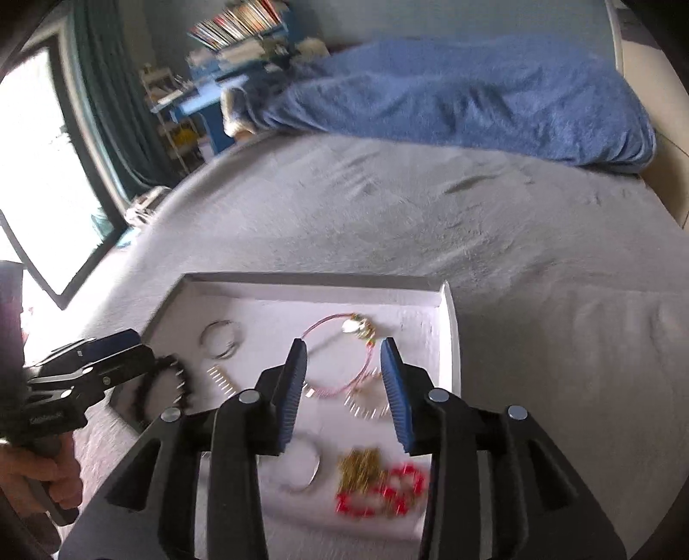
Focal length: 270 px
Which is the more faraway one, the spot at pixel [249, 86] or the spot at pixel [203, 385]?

The spot at pixel [249, 86].

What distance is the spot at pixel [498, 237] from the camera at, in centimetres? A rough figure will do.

28 centimeters.

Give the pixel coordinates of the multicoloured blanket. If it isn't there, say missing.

missing

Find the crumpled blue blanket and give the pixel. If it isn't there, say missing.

[452, 99]

